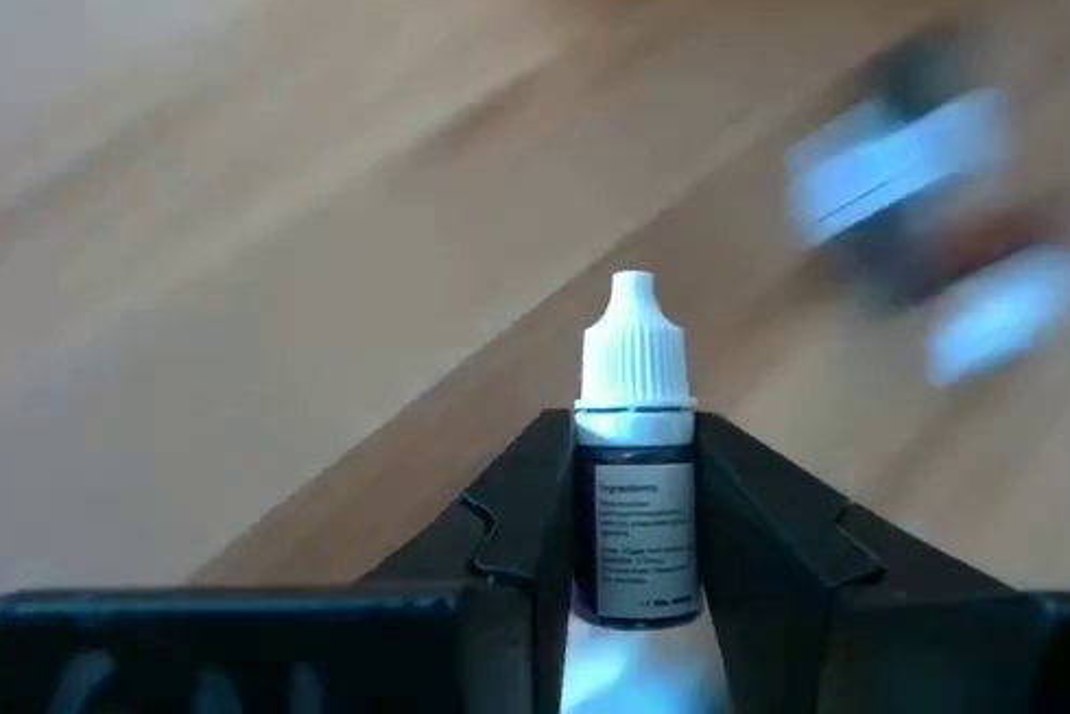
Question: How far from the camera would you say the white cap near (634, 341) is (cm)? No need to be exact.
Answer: approximately 10 cm

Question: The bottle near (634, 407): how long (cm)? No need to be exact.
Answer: approximately 5 cm

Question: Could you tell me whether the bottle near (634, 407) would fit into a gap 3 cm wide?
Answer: yes

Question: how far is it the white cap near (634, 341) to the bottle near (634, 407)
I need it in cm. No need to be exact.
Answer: approximately 1 cm

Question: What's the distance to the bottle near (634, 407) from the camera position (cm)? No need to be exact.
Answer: approximately 10 cm

